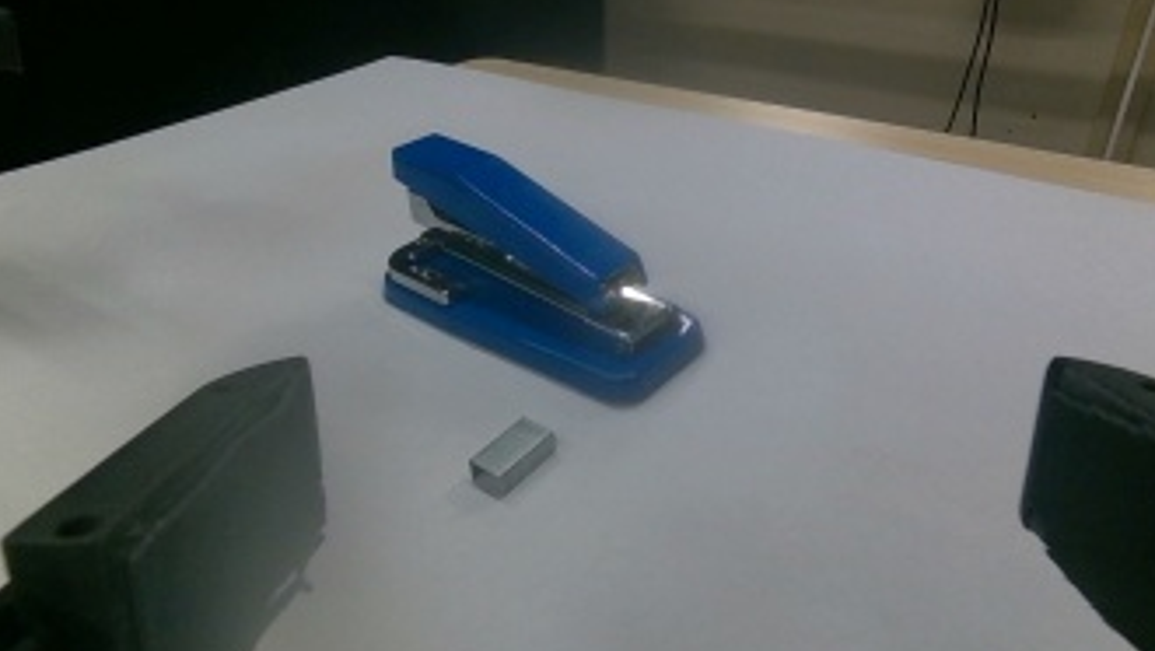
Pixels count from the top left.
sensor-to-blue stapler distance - 27.8 centimeters
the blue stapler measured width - 5.6 centimeters
